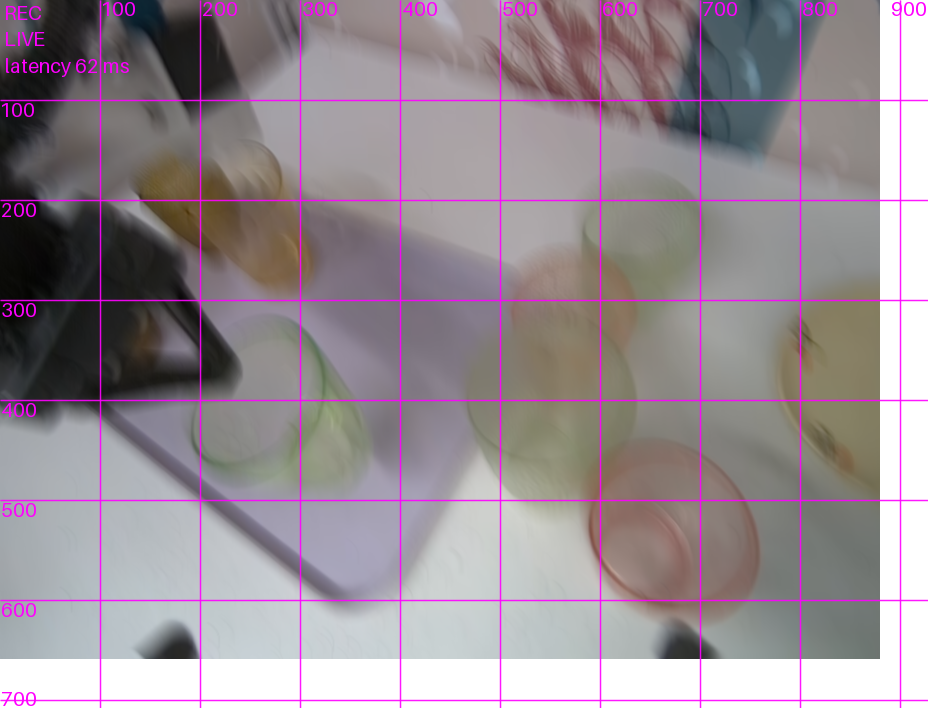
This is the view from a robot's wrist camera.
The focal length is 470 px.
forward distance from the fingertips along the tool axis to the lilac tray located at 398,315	0.32 m
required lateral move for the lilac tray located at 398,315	left
